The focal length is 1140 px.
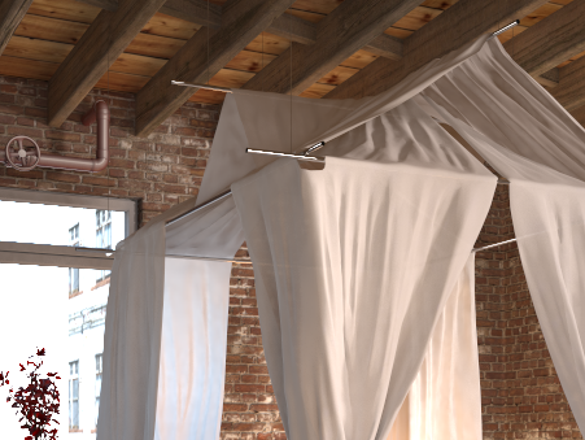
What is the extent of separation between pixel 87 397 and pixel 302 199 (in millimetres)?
3656

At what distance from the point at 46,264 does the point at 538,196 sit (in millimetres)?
3776

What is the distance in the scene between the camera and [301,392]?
165 inches

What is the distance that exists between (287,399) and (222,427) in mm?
3545

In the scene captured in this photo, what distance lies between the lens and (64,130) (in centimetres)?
758

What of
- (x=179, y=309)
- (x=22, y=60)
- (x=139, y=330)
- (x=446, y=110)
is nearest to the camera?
(x=446, y=110)

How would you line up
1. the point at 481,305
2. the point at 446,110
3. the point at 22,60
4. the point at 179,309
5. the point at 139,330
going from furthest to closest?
1. the point at 481,305
2. the point at 22,60
3. the point at 179,309
4. the point at 139,330
5. the point at 446,110

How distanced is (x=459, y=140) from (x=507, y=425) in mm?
3418

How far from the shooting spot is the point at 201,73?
6771 mm

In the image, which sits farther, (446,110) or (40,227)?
(40,227)

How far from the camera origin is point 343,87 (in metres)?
7.72

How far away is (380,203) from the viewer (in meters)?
4.39

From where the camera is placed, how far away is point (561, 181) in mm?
4824

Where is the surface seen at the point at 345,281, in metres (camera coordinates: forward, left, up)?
(4.28, -0.20, -0.23)

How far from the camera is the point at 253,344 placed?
7898 mm

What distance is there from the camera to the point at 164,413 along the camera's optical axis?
6.18 m

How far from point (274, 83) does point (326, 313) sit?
11.0ft

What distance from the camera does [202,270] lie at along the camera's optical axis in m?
6.43

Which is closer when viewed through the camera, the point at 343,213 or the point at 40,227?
the point at 343,213

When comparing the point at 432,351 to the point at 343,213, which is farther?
the point at 432,351

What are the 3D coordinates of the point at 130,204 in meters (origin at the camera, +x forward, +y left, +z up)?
(7.76, 1.08, 0.09)

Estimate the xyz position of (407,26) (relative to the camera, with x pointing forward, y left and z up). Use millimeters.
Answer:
(6902, -663, 1097)

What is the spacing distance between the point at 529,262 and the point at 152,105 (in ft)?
11.5
